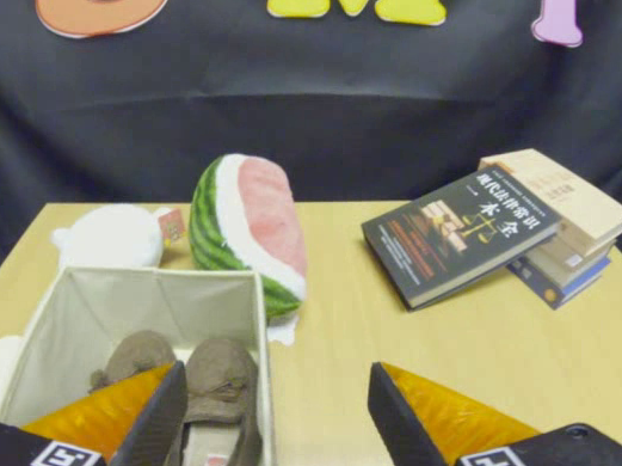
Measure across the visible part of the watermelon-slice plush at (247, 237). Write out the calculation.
Actual size ≈ 13.9 cm
Edges: (190, 237), (302, 237)
Size in pixels = 302 - 190 = 112 px
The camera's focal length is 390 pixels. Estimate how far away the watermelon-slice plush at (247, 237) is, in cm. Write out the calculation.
Distance = focal length · actual size / size in pixels = 390 · 13.9 / 112 = 48.4 cm
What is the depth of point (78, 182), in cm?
74.9
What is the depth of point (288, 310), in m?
0.437
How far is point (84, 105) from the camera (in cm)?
66.6
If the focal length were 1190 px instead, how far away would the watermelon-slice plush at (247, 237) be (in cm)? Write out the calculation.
Distance = focal length · actual size / size in pixels = 1190 · 13.9 / 112 = 147.7 cm
